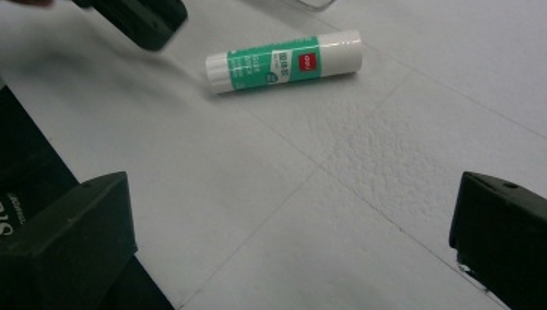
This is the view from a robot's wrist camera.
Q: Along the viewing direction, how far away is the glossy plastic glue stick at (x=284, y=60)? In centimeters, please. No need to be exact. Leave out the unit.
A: 20
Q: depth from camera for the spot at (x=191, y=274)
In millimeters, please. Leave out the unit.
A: 169
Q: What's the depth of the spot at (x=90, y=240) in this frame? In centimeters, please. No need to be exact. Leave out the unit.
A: 7
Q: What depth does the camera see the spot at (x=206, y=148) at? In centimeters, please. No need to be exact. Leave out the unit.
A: 20
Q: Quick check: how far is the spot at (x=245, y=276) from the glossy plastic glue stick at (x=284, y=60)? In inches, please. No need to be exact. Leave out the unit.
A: 5
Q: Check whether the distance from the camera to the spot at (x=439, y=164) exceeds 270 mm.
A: Nope.
